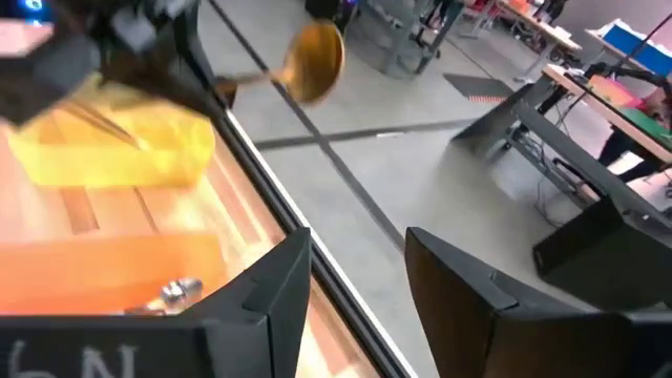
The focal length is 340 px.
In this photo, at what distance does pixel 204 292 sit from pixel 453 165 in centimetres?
244.7

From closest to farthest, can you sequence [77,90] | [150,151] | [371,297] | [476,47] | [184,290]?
[77,90]
[184,290]
[150,151]
[371,297]
[476,47]

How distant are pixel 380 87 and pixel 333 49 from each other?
2.900m

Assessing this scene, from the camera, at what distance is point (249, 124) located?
1903mm

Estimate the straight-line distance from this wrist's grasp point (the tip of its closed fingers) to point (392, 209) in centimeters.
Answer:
183.5

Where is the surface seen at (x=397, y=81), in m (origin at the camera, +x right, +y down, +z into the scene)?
(0.595, -0.981, 3.207)

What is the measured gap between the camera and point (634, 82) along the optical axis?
2702mm

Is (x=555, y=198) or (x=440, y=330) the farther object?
(x=555, y=198)

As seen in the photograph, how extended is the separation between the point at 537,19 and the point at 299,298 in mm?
5704

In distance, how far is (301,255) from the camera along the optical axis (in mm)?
84

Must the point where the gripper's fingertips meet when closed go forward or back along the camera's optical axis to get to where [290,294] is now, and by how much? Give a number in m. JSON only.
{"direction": "back", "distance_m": 0.036}

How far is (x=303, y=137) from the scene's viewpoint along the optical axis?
6.697 feet

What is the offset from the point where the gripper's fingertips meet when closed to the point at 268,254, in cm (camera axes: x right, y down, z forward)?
(-2.7, -0.2, -2.6)

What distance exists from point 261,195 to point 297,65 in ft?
0.917

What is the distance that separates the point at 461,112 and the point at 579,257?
6.032ft

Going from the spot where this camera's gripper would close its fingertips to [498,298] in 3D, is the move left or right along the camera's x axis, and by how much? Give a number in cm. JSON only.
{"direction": "right", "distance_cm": 2.0}

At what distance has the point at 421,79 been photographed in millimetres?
3482

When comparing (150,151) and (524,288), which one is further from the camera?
(150,151)

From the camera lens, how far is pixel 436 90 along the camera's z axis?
3437 millimetres

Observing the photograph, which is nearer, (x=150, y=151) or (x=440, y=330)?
(x=440, y=330)

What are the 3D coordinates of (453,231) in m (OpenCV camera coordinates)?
(0.699, 0.267, 2.005)

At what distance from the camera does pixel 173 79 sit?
22.4 centimetres

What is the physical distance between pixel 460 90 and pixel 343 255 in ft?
9.329

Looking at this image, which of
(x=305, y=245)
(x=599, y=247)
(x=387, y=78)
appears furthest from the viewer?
(x=387, y=78)

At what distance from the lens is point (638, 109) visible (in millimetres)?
2354

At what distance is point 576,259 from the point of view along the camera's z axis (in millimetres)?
1859

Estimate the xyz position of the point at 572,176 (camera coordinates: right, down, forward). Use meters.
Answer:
(1.971, -0.074, 2.797)
